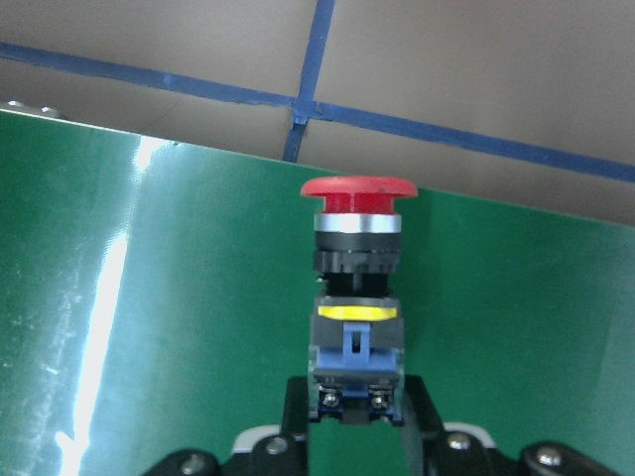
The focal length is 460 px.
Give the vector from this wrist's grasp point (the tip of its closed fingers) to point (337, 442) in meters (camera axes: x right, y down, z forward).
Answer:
(-0.004, 0.027, 0.031)

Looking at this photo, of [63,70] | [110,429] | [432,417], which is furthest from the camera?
[63,70]

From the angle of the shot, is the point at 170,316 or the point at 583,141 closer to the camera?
the point at 170,316

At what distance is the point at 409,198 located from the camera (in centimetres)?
19.4

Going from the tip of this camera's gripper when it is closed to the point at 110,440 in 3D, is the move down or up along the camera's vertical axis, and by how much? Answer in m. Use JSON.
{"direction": "down", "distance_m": 0.026}

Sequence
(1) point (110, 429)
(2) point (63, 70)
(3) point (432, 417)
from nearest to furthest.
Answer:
(3) point (432, 417) → (1) point (110, 429) → (2) point (63, 70)

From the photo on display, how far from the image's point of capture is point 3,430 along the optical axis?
18.9cm

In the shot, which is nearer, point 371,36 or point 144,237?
point 144,237

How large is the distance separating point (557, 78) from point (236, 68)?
7.33 inches

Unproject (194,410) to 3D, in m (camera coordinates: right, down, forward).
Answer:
(-0.052, 0.071, 0.191)

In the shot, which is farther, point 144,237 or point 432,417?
point 144,237

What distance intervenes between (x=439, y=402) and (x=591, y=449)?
0.222 ft

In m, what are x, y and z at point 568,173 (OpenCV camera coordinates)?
(0.144, -0.038, 0.268)

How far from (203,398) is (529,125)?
0.749 feet

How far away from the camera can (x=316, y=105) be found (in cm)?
26.5

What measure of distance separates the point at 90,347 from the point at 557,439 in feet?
0.65

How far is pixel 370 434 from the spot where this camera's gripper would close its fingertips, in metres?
0.04

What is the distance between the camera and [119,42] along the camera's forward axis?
26.4cm

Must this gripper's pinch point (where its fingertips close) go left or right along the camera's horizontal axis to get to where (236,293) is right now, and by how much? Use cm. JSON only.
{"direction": "left", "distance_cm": 4.6}

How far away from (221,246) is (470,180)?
0.499 feet

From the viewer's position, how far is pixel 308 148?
26.5cm

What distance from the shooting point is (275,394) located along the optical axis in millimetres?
192

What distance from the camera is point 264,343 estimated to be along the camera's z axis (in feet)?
0.63

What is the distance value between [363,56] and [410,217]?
0.398 feet

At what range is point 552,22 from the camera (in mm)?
269

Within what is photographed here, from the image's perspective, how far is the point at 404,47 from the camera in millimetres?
267

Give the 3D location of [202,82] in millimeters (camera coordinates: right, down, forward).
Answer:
(-67, -89, 265)
